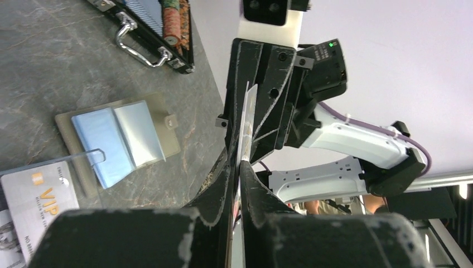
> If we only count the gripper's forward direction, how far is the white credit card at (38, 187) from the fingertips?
2.8cm
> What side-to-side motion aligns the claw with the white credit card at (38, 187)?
19.2cm to the left
